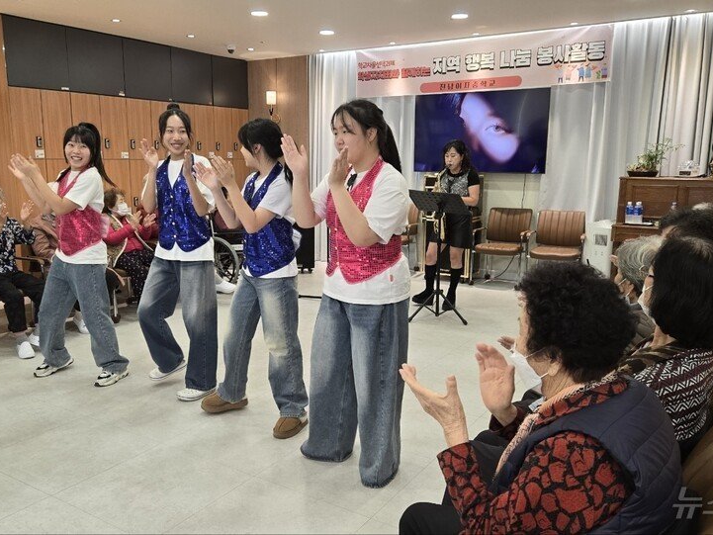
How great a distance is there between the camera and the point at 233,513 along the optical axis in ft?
7.63

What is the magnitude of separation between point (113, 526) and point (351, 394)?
1.04m

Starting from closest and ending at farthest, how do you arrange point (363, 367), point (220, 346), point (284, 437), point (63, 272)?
point (363, 367) → point (284, 437) → point (63, 272) → point (220, 346)

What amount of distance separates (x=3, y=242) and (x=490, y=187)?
17.3 feet

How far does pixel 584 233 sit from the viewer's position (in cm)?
667

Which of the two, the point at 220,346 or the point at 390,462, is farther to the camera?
the point at 220,346

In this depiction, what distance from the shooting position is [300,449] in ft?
9.32

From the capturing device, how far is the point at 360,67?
788 cm

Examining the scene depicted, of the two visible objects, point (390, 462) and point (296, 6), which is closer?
point (390, 462)

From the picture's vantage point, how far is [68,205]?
3333mm

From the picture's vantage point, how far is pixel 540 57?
6.79m

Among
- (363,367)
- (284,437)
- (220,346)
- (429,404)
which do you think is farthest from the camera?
(220,346)

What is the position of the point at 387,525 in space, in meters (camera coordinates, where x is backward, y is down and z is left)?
(-2.28, 0.96, -0.11)

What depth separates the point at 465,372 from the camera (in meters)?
4.03

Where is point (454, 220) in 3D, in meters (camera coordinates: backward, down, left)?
(-6.04, -0.46, -0.95)

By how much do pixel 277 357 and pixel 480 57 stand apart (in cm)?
535

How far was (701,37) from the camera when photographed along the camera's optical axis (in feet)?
20.0

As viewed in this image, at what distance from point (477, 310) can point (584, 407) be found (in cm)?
465

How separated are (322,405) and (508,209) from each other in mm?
5204

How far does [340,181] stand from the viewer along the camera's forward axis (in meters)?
2.19

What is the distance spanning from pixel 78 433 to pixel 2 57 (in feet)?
14.9

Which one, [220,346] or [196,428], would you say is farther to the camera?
[220,346]

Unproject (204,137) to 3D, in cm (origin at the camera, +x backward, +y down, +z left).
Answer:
(-804, -172, 202)
